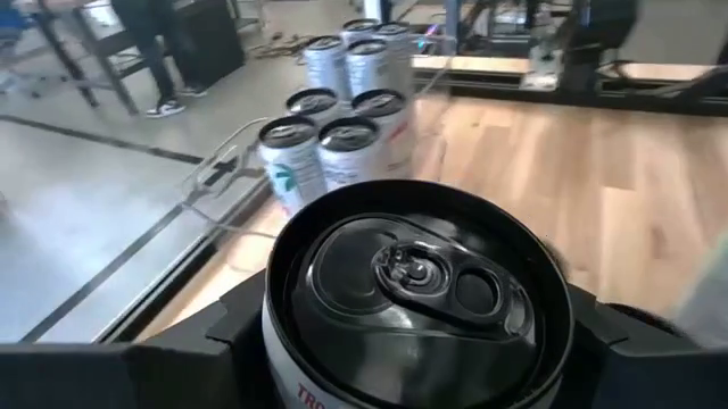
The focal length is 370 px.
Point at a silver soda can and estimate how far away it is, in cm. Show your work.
Pixel: (349, 141)
Opposite edges: (319, 158), (381, 143)
Apparent size = √((381 - 319)² + (158 - 143)²) = 64 px
Physical size ≈ 5.2 cm
Depth = focal length × physical size / apparent size = 370 × 5.2 / 64 = 30.1 cm
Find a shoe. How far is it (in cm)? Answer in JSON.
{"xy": [171, 107], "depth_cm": 311.2}
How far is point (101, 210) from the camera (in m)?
2.134
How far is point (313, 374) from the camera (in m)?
0.063
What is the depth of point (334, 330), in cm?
6.9
